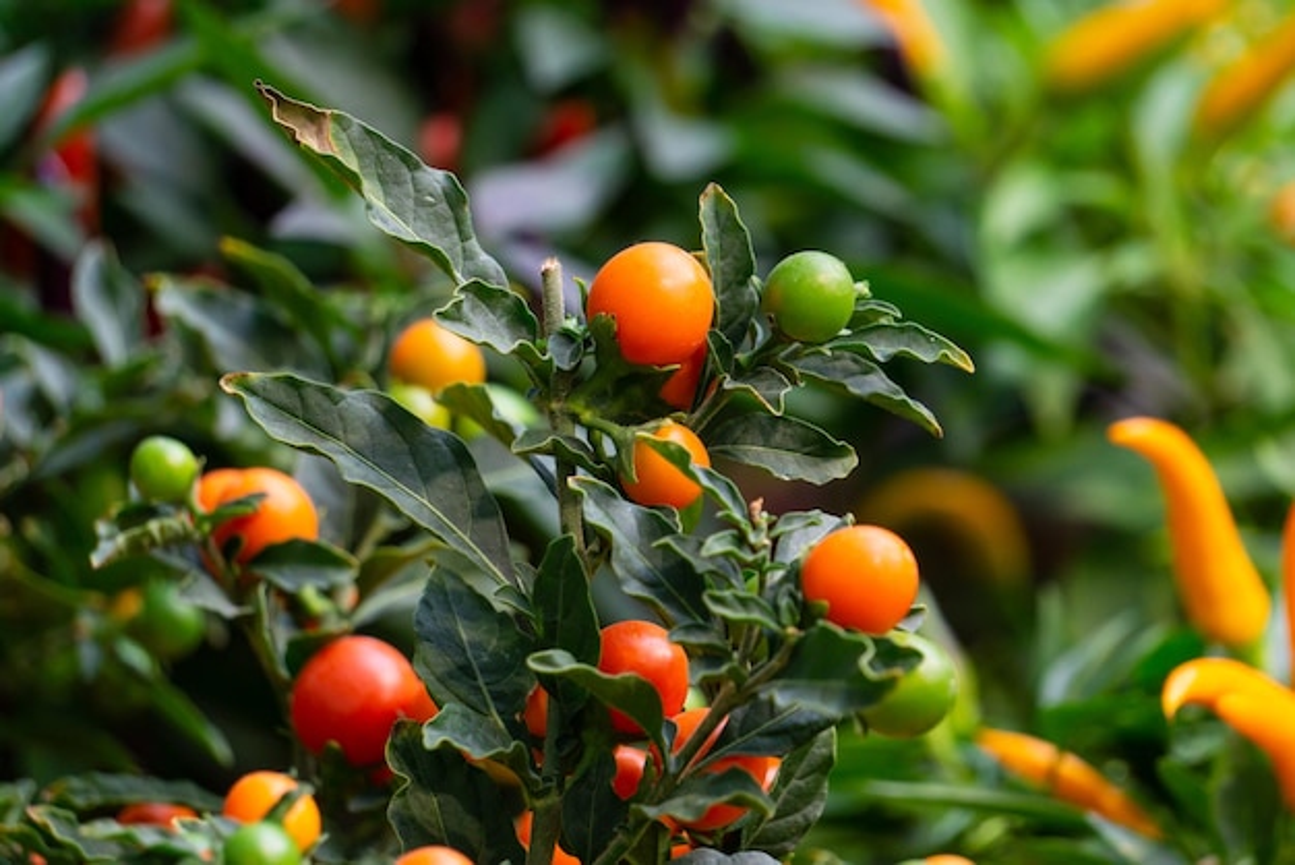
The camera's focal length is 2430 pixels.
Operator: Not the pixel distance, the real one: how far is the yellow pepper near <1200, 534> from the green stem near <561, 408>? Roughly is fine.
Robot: They're about 7 inches apart.
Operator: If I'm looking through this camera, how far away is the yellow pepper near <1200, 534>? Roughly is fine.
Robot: I'd estimate 18 inches.
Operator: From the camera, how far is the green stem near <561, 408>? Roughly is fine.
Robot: Around 12 inches.
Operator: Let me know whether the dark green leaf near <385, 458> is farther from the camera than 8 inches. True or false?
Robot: true
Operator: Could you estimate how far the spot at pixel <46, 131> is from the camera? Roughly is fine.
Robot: I'd say 22 inches.
